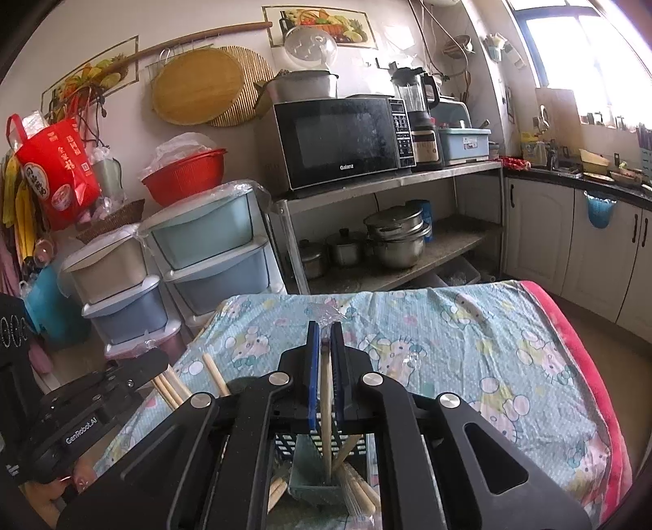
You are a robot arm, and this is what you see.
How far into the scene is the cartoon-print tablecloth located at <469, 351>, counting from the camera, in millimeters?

That's 336 millimeters.

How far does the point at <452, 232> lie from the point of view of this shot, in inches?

It's 45.8 inches away.

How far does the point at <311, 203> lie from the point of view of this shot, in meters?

Approximately 0.665 meters.

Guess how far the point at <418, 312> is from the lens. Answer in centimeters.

The point at <418, 312> sits about 45.8 centimeters away.

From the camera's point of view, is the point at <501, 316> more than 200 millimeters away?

Yep

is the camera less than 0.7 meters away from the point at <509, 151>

Nope

